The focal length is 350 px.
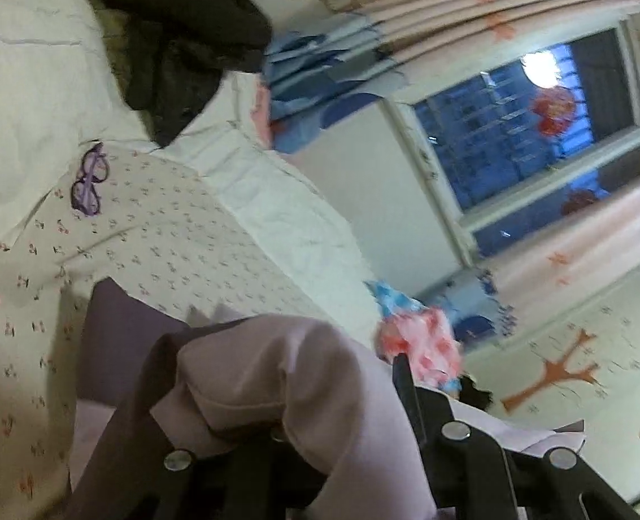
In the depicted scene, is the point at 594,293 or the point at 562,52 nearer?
the point at 562,52

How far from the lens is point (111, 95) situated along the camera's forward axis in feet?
1.294

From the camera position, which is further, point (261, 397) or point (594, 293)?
point (594, 293)

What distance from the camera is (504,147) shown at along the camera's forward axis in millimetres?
1257

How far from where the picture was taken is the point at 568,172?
4.085ft

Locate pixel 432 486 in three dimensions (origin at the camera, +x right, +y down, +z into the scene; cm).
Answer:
(2.3, 5.0, 6.1)

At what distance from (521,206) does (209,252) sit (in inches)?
52.45

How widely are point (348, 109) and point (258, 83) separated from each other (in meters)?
0.260

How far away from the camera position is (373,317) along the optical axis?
101.4 cm

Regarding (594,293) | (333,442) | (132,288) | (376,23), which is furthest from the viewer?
(594,293)

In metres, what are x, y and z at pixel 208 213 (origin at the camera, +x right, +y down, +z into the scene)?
(-0.195, -0.082, 0.581)

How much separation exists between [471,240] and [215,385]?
4.741ft

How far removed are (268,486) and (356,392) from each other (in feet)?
0.094

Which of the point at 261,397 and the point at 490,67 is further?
the point at 490,67

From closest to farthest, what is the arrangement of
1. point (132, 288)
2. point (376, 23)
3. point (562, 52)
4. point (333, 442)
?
point (333, 442), point (132, 288), point (376, 23), point (562, 52)

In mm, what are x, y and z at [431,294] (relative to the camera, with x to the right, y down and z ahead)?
(461, 142, 1387)

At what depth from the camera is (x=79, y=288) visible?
0.282 metres

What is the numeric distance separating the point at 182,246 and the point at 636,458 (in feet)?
6.081

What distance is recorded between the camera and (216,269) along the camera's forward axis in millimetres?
532

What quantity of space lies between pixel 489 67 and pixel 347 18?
0.629 meters

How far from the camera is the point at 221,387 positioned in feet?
0.269

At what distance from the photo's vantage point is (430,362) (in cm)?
108.8

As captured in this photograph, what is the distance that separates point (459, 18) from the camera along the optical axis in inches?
30.07
